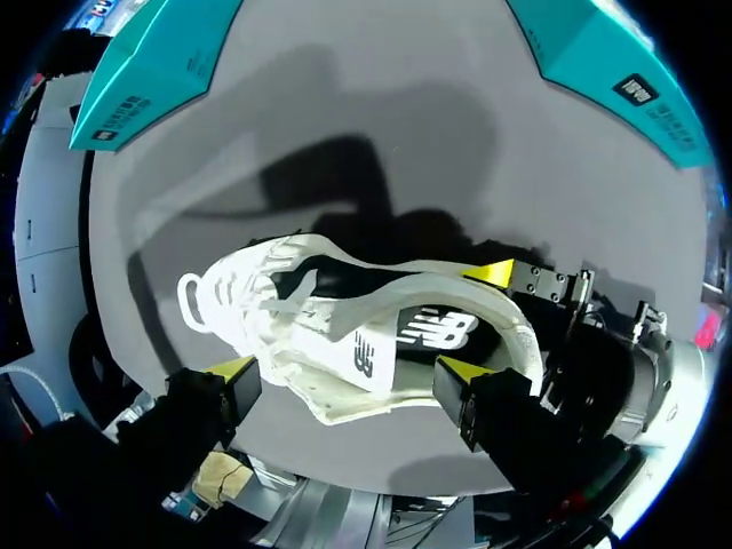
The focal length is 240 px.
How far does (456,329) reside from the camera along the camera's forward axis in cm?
16.5

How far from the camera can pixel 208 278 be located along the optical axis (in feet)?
0.642

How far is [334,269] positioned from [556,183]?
0.225 metres

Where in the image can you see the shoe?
[333,326]

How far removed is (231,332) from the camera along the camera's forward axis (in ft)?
0.612

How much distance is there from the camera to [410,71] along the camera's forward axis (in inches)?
6.60

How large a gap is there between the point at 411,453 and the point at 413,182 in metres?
0.322

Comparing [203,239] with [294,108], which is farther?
[203,239]

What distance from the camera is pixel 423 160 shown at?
0.186 meters

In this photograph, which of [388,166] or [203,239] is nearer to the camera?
[388,166]

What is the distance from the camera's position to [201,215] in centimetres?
24.5

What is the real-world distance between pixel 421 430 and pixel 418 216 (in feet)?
0.792

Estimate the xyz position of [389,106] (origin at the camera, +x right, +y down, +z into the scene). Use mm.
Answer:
(29, -152, 181)

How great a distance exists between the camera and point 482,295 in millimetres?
116

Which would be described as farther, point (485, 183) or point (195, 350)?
point (195, 350)

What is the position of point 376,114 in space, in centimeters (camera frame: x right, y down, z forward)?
(1.7, -14.4, 18.5)

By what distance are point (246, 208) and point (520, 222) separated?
0.880 feet

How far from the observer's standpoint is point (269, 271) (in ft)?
0.586
